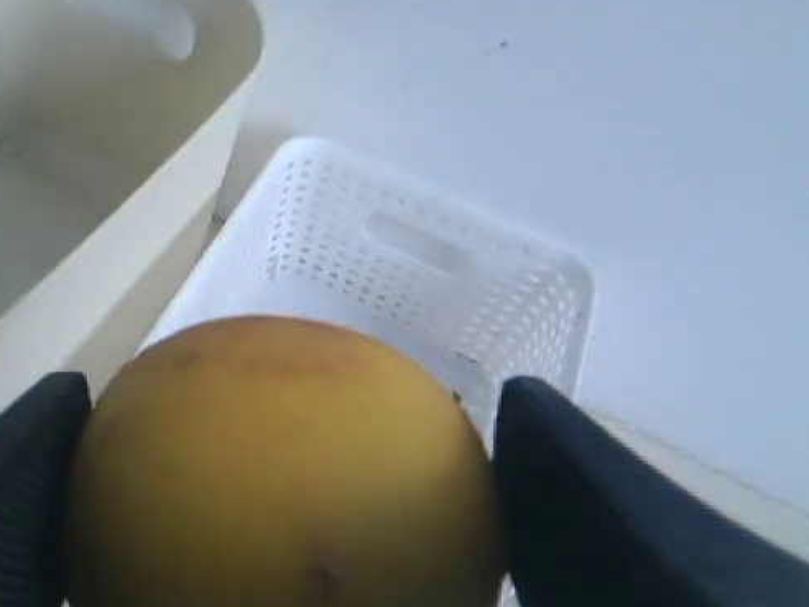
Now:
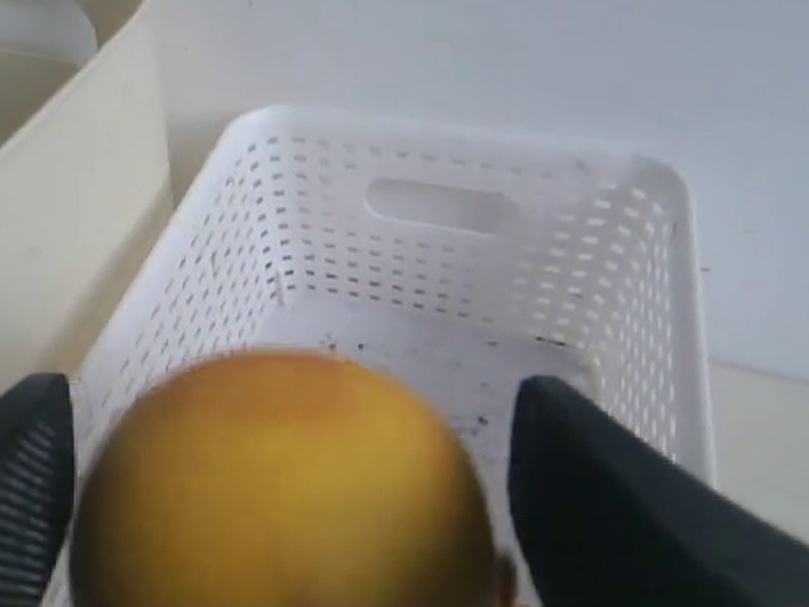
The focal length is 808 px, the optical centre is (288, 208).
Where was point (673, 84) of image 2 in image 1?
[606, 214]
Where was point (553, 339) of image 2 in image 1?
[469, 357]
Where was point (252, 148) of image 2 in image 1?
[291, 165]
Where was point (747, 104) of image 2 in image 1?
[650, 243]
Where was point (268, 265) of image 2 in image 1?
[272, 248]
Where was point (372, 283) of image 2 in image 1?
[347, 282]
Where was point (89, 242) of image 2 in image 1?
[171, 219]
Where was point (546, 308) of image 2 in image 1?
[471, 335]
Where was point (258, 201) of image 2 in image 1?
[282, 202]
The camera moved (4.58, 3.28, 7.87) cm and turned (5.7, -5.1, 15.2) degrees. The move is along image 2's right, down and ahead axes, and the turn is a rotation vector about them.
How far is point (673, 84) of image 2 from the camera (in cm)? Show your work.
In image 1: (606, 214)
Lens distortion: small
With the camera's turn undone = (606, 214) rotated by (-5.7, 5.1, -15.2) degrees = (692, 199)
Parallax in y = 199 - 84 = 115 px
Pixels from centre = 199 - 208 = -9 px
Depth = (focal length · move down - pixels from centre · move ahead) / parallax = (808 · 3.28 - (-9) · 7.87) / 115 = (2650.24 - (-70.83)) / 115 = 2721.07 / 115 = 23.7 cm
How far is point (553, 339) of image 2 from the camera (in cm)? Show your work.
In image 1: (469, 357)
Lens distortion: small
With the camera's turn undone = (469, 357) rotated by (-5.7, 5.1, -15.2) degrees = (596, 381)
Parallax in x = 596 - 553 = 43 px
Pixels from centre = 596 - 288 = 308 px
Depth = (focal length · move right - pixels from centre · move ahead) / parallax = (808 · 4.58 - 308 · 7.87) / 43 = (3700.64 - 2423.96) / 43 = 1276.68 / 43 = 29.7 cm
